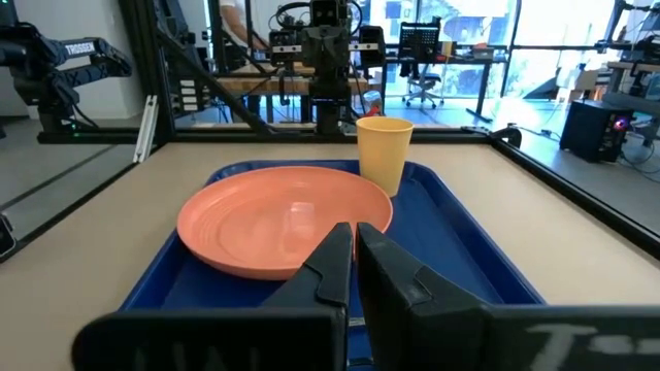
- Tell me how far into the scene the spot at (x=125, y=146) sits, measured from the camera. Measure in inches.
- 31.4 inches.
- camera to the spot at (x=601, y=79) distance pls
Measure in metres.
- 3.671 metres.
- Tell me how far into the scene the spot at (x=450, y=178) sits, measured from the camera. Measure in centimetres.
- 60.0 centimetres.
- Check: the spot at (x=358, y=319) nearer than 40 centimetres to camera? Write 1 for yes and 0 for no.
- 1
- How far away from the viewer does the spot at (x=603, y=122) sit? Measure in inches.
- 126.8 inches.
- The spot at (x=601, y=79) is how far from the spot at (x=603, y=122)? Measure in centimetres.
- 79.8 centimetres.
